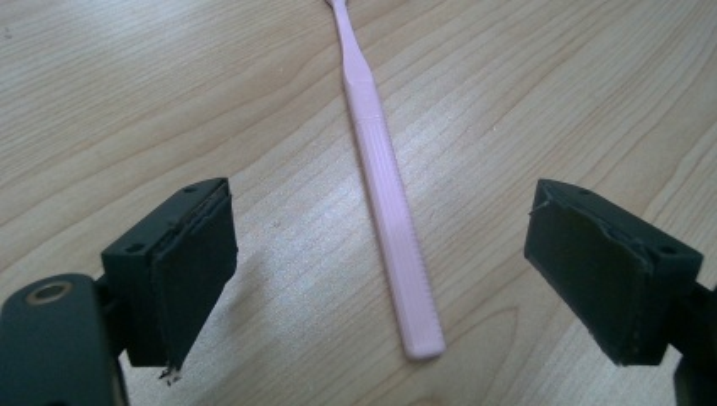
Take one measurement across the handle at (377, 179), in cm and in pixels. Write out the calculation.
Real size ≈ 1.3 cm
Opposite edges: (365, 182), (398, 174)
Size in pixels = √((398 - 365)² + (182 - 174)²) = 34 px
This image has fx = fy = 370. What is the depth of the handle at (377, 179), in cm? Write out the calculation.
Distance from the camera = focal length · real size / size in pixels = 370 · 1.3 / 34 = 14.1 cm
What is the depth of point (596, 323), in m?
0.074
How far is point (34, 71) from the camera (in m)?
0.144
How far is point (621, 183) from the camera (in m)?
0.150
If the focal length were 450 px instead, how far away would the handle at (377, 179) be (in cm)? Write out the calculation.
Distance from the camera = focal length · real size / size in pixels = 450 · 1.3 / 34 = 17.2 cm
